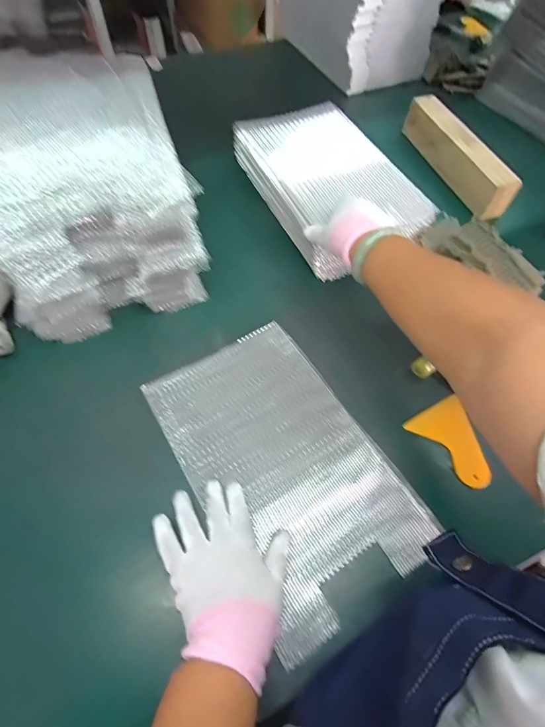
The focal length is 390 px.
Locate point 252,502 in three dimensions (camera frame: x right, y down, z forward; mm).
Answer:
(-22, 151, 421)

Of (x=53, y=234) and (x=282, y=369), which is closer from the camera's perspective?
(x=53, y=234)

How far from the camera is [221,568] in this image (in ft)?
1.20

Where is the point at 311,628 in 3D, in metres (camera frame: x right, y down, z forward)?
(0.037, 0.248, 0.364)

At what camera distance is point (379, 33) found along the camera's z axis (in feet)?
2.57

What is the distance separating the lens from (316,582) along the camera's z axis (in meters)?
0.39

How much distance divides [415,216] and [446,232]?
0.05m

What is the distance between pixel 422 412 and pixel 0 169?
20.63 inches

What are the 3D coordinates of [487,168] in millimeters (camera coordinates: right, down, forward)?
(350, -317, 632)

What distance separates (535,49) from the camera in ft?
2.49

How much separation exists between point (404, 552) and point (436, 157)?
0.68 metres

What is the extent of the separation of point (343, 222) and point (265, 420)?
0.27m

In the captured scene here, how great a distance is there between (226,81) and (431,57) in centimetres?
46.3

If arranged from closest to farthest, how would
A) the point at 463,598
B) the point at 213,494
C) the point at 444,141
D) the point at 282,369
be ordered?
the point at 463,598 < the point at 213,494 < the point at 282,369 < the point at 444,141

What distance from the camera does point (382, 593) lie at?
0.38 meters

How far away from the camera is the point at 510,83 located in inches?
32.01

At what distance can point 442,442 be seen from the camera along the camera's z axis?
457mm

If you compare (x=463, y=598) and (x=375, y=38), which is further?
(x=375, y=38)

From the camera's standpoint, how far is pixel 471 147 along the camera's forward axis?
2.151 feet

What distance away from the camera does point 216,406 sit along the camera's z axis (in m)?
0.48

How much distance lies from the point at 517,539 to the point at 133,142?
1.902 feet

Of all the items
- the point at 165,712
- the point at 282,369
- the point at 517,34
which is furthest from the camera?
the point at 517,34

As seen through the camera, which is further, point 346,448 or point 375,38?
point 375,38
